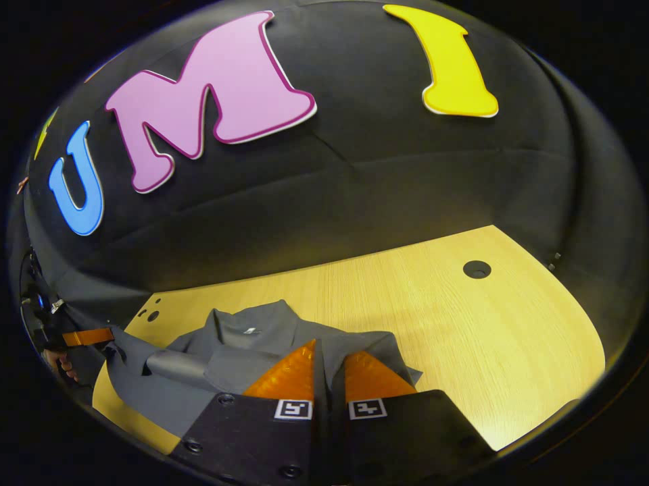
Determine whether point (215,333) is positioned at a distance of less than 0.2 metres from the camera. (yes/no)
no

Which has the larger distance to the camera, point (282,112) or point (222,186)? Reply in plain English.
Probably point (222,186).

From the camera, how far is point (432,356) (m)? Reply in plain English.
Around 0.211 metres.

